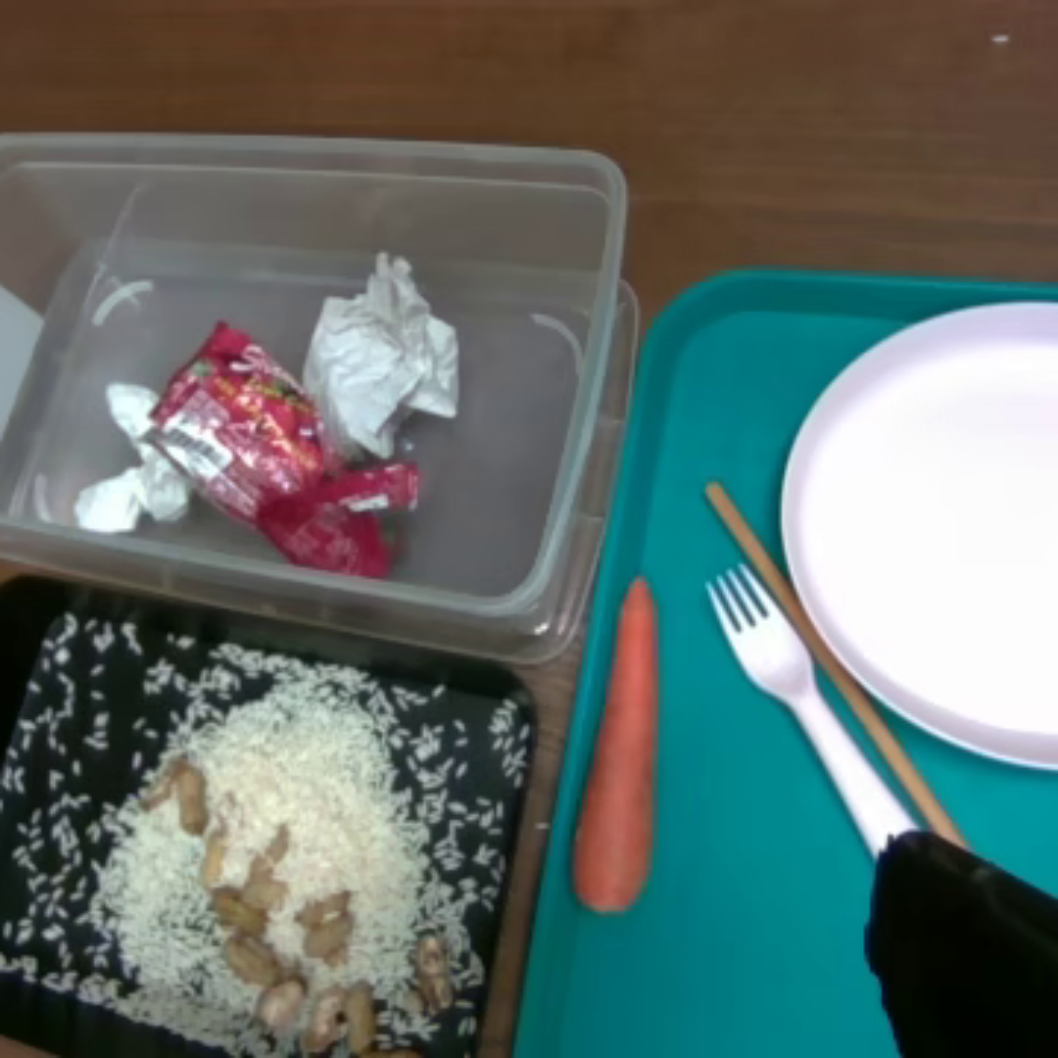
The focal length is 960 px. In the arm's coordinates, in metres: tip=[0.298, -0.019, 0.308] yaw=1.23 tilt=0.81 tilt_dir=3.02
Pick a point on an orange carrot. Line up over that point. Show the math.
Orange carrot: at (615, 809)
Where the gripper would land: (587, 863)
Offset right in the picture ≈ 0.011 m
Offset up in the picture ≈ 0.019 m
Picture right, in the arm's axes = (cos(yaw), sin(yaw)) = (cos(1.23), sin(1.23)) = (0.334, 0.942)
Picture up, in the arm's axes = (-sin(yaw), cos(yaw)) = (-0.942, 0.334)
Move = offset right × picture right + offset up × picture up = 0.011 × (0.334, 0.942) + 0.019 × (-0.942, 0.334) = (-0.014, 0.017) m
Goal = tip + move = (0.298, -0.019) + (-0.014, 0.017) = (0.284, -0.002) m
Length of the move = √((-0.014)² + 0.017²) = 0.022 m
Already lined up (within 0.02 m)? 0.022 ≥ 0.02, so no
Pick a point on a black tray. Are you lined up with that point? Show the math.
Black tray: at (16, 1009)
Where the gripper would land: (587, 863)
Offset right in the picture ≈ -0.256 m
Offset up in the picture ≈ -0.065 m
Picture right, in the arm's axes = (cos(yaw), sin(yaw)) = (cos(1.23), sin(1.23)) = (0.334, 0.942)
Picture up, in the arm's axes = (-sin(yaw), cos(yaw)) = (-0.942, 0.334)
Move = offset right × picture right + offset up × picture up = -0.256 × (0.334, 0.942) + (-0.065) × (-0.942, 0.334) = (-0.024, -0.263) m
Goal = tip + move = (0.298, -0.019) + (-0.024, -0.263) = (0.274, -0.282) m
Length of the move = √((-0.024)² + (-0.263)²) = 0.264 m
Lined up (within 0.02 m)? 0.264 ≥ 0.02, so no
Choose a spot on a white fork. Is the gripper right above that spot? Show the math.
White fork: at (765, 645)
Where the gripper would land: (587, 863)
Offset right in the picture ≈ 0.073 m
Offset up in the picture ≈ 0.083 m
Picture right, in the arm's axes = (cos(yaw), sin(yaw)) = (cos(1.23), sin(1.23)) = (0.334, 0.942)
Picture up, in the arm's axes = (-sin(yaw), cos(yaw)) = (-0.942, 0.334)
Move = offset right × picture right + offset up × picture up = 0.073 × (0.334, 0.942) + 0.083 × (-0.942, 0.334) = (-0.054, 0.096) m
Goal = tip + move = (0.298, -0.019) + (-0.054, 0.096) = (0.244, 0.077) m
Length of the move = √((-0.054)² + 0.096²) = 0.110 m
Lined up (within 0.02 m)? 0.110 ≥ 0.02, so no
